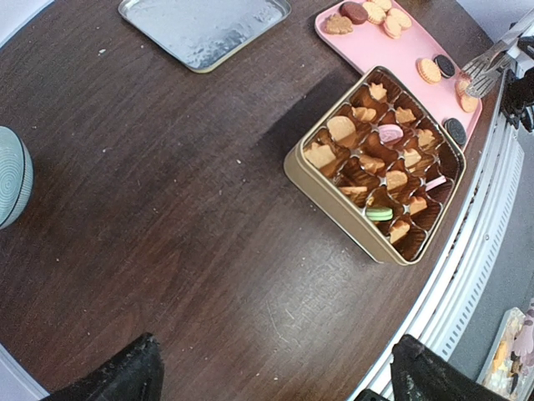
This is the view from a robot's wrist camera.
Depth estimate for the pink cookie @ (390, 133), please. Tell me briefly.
0.304 metres from the camera.
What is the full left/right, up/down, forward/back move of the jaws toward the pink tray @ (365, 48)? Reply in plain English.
0.134 metres right, 0.159 metres up and 0.371 metres forward in the gripper frame.
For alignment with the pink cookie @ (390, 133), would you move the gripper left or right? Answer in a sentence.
I'd say right.
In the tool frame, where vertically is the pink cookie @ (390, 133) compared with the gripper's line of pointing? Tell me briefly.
Should be 0.042 metres up.
